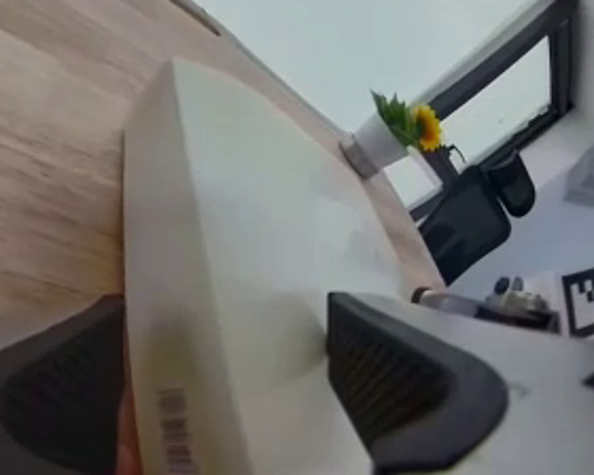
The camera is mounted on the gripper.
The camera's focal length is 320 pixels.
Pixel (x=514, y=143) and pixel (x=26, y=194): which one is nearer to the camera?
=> Pixel (x=26, y=194).
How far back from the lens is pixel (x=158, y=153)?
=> 113 mm.
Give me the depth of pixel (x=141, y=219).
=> 114 mm.
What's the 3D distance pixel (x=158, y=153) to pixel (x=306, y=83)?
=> 1028 mm.
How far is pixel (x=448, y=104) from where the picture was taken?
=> 1220 mm.
